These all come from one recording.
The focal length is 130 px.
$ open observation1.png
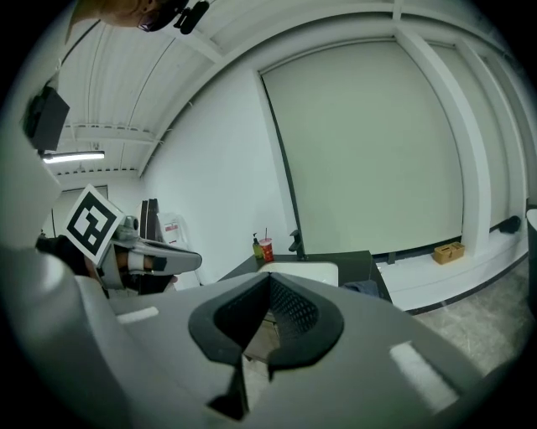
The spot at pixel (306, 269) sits 63.5 centimeters from the camera.
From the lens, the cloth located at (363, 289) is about 34.4 centimeters away.
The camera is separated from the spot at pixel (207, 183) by 118.5 centimeters.
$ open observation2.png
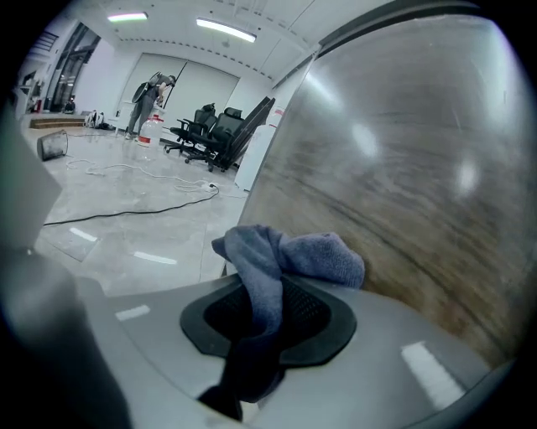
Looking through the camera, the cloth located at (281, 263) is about 9.9 centimeters away.
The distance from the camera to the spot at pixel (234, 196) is 116.6 centimeters.
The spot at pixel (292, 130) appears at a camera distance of 16.6 centimeters.
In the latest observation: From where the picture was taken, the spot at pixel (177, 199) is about 67.7 centimeters away.
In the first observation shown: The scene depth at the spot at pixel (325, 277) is 53.3 centimeters.
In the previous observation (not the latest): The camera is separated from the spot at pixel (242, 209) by 104.3 centimeters.
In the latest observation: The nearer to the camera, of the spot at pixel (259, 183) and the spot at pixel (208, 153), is the spot at pixel (259, 183).
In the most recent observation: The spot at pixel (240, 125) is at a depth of 186.3 centimeters.
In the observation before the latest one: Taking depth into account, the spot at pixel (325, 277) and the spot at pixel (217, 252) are 114.7 centimeters apart.
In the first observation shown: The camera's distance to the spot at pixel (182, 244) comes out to 150.1 centimeters.
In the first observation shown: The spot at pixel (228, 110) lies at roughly 94.6 centimeters from the camera.
